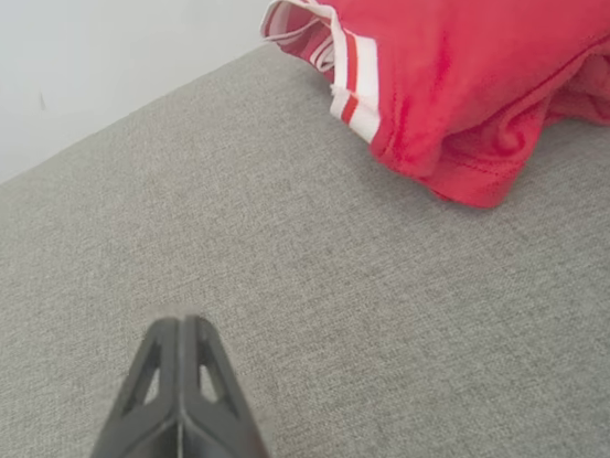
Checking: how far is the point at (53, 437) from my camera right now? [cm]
18.2cm

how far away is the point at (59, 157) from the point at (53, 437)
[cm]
27.3cm

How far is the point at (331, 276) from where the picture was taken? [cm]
20.5cm

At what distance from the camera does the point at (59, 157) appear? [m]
0.400m

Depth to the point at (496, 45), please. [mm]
189mm

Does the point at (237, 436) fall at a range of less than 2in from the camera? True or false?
false

